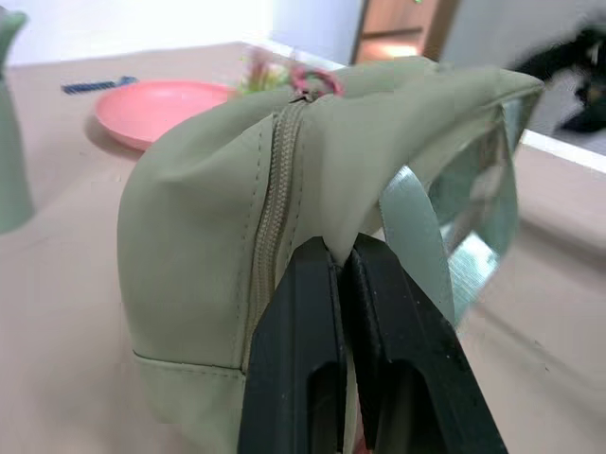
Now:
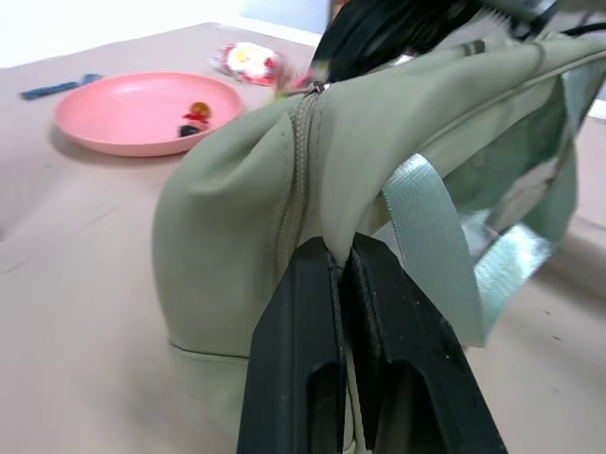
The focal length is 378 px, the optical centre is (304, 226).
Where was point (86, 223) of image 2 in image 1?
[112, 208]
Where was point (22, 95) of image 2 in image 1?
[64, 88]
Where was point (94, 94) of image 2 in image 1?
[130, 94]
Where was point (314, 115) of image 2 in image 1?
moved
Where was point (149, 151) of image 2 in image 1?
hidden
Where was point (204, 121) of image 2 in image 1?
hidden
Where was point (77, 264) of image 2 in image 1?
[101, 243]
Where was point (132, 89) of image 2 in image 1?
[165, 94]
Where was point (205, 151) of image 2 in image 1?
moved
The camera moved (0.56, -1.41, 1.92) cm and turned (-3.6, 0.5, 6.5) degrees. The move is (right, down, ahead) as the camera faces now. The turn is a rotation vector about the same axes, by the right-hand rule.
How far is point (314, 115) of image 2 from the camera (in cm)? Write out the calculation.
Same point in image 1: it moved, so can't triangulate
Estimated depth ~ 10.1 cm
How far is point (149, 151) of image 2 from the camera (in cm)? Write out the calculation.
Same point in image 1: hidden, so can't triangulate
Estimated depth ~ 35.8 cm
